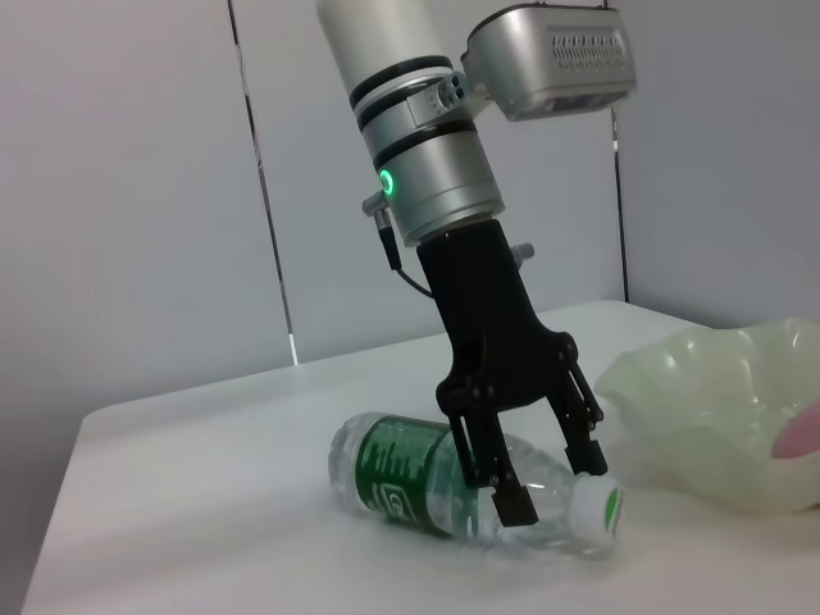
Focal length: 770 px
(1) Set the gripper width for the bottle cap: how wide is it?
Solution: Approximately 0.025 m.
